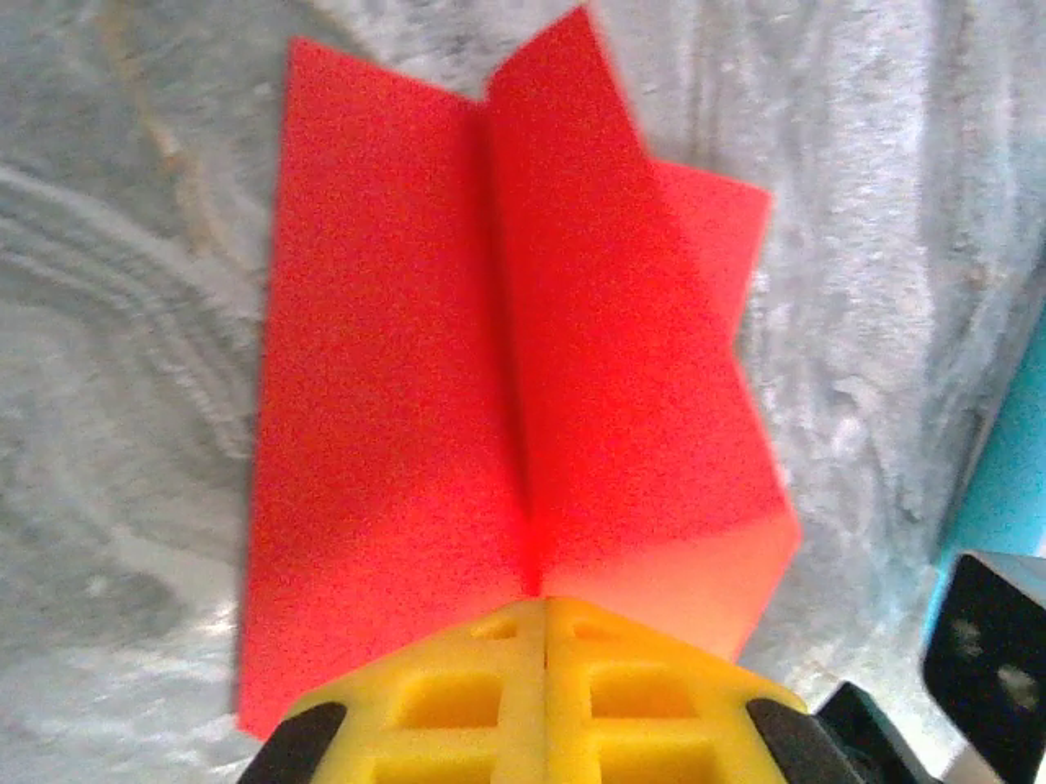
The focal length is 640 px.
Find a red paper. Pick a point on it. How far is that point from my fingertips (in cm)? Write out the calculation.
Where the fingertips would meet: pixel (540, 634), depth ≈ 9.3 cm
Red paper: pixel (507, 415), depth ≈ 11.3 cm
Ahead = object depth - fingertip depth = 11.3 - 9.3 = 2.0 cm
Right of the fingertips ≈ -0.5 cm
Down from the fingertips ≈ -3.1 cm
Total distance = sqrt(ahead^2 + right^2 + down^2) = sqrt(2.0^2 + (-0.5)^2 + (-3.1)^2) = 3.7 cm
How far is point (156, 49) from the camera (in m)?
0.072
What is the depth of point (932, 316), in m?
0.223
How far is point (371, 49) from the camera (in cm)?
8.6
